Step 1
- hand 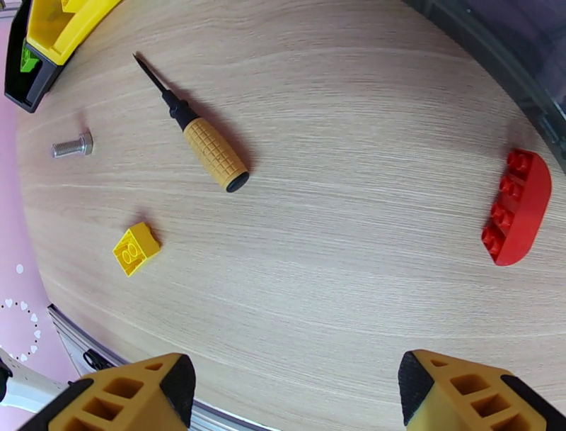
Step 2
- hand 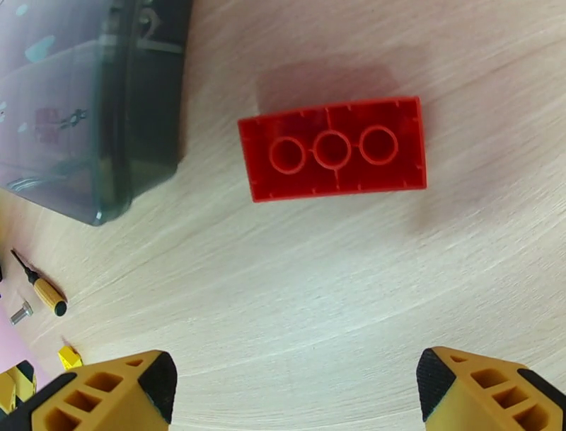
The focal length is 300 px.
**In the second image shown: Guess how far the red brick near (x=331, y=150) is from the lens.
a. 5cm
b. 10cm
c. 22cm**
b

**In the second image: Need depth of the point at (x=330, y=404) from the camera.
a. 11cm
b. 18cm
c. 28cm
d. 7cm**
b

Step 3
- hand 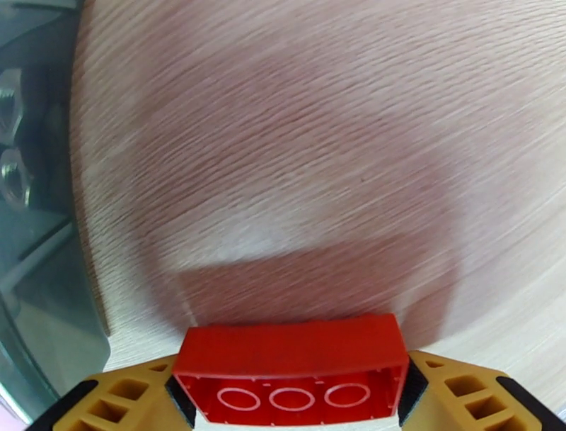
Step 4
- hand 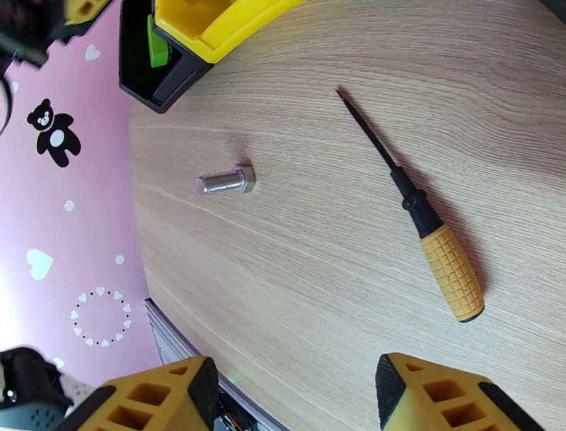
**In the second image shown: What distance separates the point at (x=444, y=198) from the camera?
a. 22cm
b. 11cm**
b

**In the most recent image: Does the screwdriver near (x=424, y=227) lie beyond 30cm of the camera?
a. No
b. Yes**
a

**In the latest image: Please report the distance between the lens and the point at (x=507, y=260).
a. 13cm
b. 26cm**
a

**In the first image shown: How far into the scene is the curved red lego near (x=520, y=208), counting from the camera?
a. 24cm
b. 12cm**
b

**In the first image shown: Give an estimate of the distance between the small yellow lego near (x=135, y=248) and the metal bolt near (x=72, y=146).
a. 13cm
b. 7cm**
a

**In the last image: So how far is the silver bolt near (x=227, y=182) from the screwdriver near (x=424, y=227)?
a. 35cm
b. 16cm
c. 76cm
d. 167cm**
b

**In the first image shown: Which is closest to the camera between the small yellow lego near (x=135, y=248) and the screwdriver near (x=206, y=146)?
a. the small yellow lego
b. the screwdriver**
b

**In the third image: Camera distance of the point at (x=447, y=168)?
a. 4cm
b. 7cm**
b

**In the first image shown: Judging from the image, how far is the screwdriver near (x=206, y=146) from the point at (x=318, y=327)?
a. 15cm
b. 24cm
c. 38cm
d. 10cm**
a

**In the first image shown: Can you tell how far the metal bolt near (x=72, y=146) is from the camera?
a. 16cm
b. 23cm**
b

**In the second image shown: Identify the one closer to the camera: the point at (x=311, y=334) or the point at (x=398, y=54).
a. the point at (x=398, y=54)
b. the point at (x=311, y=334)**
a

